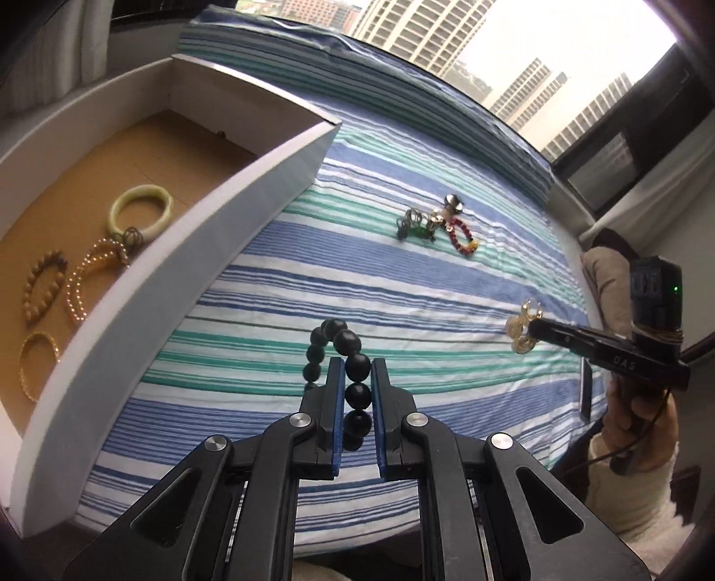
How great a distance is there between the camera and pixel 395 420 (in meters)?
0.08

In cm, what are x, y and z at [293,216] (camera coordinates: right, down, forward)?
(-7.1, -9.2, 30.3)

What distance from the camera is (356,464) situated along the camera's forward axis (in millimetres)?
214

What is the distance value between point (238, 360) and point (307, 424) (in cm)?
16.3

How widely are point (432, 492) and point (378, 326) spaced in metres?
0.24

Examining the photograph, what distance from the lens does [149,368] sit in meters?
0.17

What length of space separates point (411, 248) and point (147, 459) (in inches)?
15.00

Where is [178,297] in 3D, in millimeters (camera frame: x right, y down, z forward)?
(-131, 1, 174)

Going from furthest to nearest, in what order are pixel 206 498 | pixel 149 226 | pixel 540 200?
pixel 540 200 → pixel 149 226 → pixel 206 498

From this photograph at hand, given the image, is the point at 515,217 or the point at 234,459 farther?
the point at 515,217

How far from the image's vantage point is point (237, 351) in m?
0.22

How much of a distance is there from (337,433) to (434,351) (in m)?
0.25

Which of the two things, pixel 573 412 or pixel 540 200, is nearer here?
pixel 573 412

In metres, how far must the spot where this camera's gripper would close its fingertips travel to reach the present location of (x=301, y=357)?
0.12

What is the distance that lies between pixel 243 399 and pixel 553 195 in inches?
44.68

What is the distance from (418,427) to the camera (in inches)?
2.77

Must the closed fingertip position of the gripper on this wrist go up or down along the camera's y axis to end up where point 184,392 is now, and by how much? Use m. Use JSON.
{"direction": "down", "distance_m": 0.042}

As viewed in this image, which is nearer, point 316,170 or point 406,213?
point 316,170

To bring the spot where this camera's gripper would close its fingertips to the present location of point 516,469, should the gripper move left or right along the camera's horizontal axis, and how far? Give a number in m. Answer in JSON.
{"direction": "right", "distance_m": 0.040}

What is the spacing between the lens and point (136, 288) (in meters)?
0.11

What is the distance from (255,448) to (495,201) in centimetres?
69.2

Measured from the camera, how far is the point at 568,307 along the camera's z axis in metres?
0.56

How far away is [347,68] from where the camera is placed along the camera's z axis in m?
0.44

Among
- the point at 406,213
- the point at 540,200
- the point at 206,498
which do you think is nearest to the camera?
the point at 206,498

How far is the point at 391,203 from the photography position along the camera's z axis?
392mm

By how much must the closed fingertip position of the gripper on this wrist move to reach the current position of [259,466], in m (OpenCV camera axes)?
(-0.023, 0.007, -0.075)

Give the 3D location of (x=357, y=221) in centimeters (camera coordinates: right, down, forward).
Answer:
(0.4, -9.5, 34.3)
